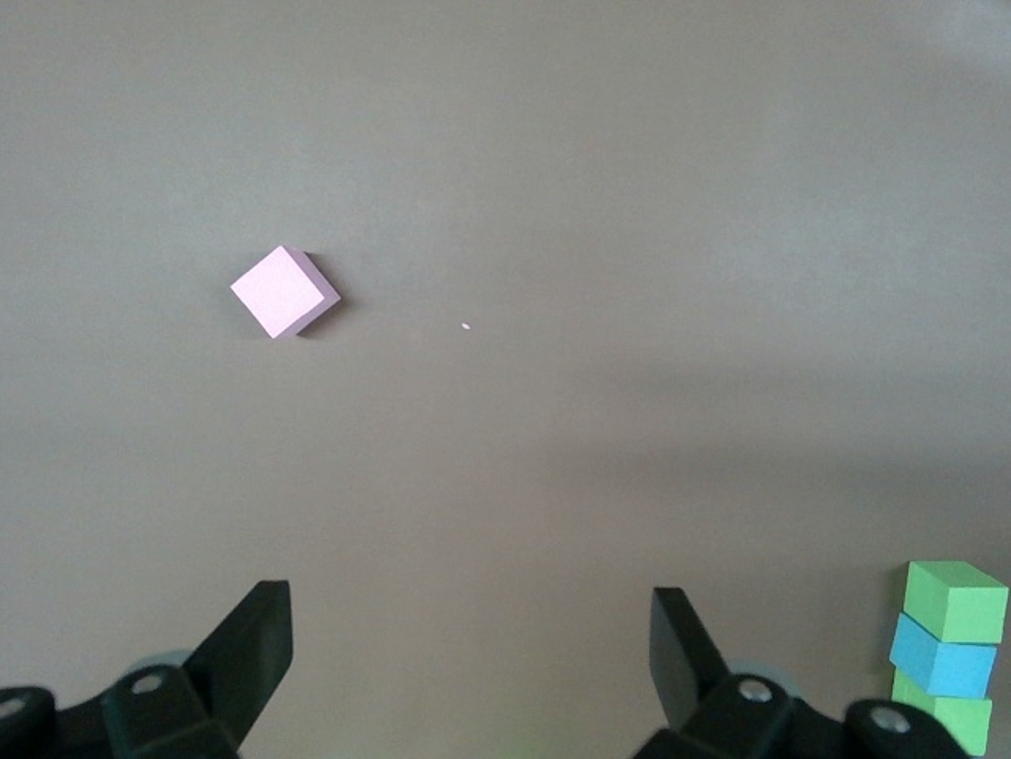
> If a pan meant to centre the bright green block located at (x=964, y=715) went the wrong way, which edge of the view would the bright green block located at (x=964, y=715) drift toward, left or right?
Right.
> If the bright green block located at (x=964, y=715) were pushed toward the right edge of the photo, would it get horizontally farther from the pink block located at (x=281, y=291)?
Yes.
